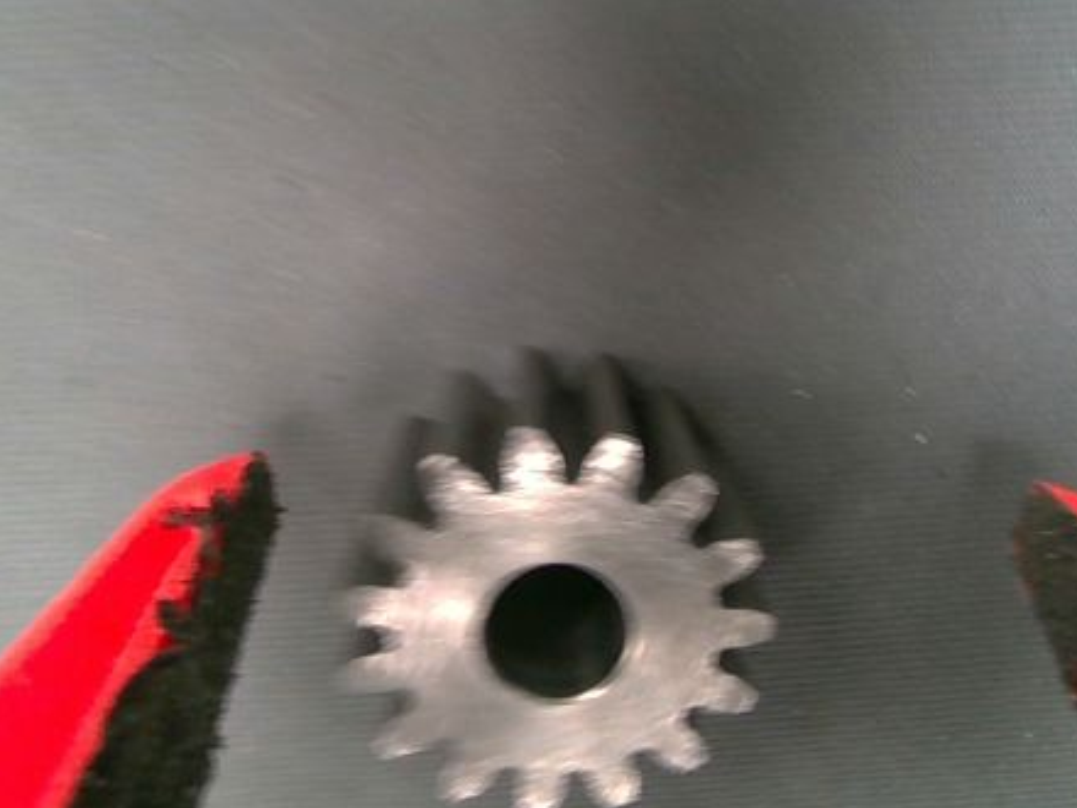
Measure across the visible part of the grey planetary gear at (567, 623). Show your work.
Physical size ≈ 3.9 cm
Edges: (352, 616), (771, 631)
Size in pixels = √((771 − 352)² + (631 − 616)²) = 419 px
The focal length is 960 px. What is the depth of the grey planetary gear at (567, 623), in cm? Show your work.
Depth = focal length × physical size / size in pixels = 960 × 3.9 / 419 = 8.9 cm
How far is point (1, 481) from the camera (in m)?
0.109
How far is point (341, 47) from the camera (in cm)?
9.9
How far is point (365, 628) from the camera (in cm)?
9.1
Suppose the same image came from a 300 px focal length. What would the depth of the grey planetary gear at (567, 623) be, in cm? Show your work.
Depth = focal length × physical size / size in pixels = 300 × 3.9 / 419 = 2.8 cm
